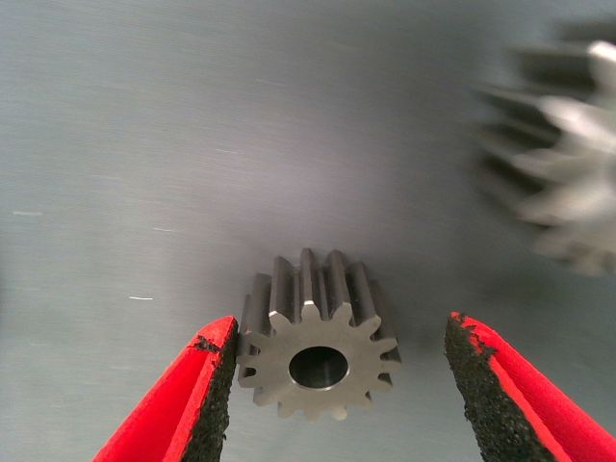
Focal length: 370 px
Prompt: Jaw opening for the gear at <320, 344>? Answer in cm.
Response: Approximately 3.6 cm.

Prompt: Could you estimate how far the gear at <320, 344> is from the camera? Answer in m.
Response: Looks like 0.084 m.

